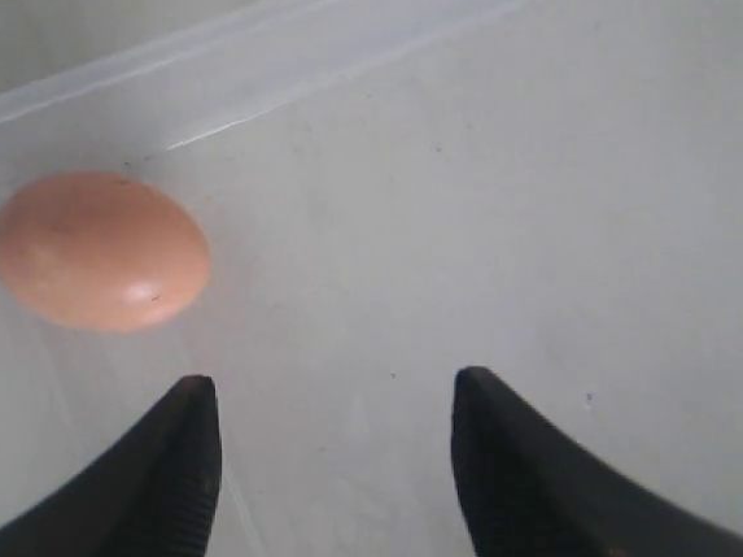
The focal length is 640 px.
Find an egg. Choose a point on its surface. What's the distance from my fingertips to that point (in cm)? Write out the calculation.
Where the fingertips would meet: at (334, 423), depth ≈ 12.0 cm
Egg: at (99, 249), depth ≈ 15.7 cm
Ahead = object depth − fingertip depth = 15.7 − 12.0 = 3.7 cm
Right of the fingertips ≈ -5.7 cm
Down from the fingertips ≈ -3.2 cm
Distance = √(ahead² + right² + down²) = √(3.7² + (-5.7)² + (-3.2)²) = 7.5 cm
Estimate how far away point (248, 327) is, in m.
0.208
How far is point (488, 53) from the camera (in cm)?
22.5
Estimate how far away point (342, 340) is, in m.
0.211
